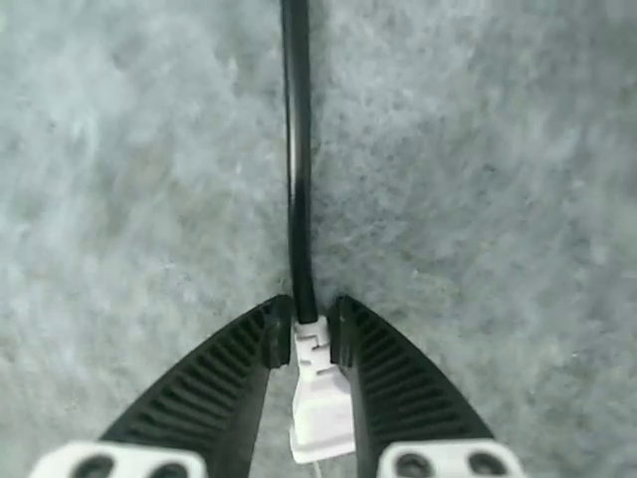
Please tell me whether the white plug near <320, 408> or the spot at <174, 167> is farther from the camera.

I think the white plug near <320, 408>.

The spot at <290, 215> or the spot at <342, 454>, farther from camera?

The spot at <342, 454> is the more distant one.

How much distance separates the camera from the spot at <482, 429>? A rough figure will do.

Roughly 3in from the viewpoint.

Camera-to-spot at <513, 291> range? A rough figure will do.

The depth is 5in.

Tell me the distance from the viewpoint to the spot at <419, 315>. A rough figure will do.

Around 5in.

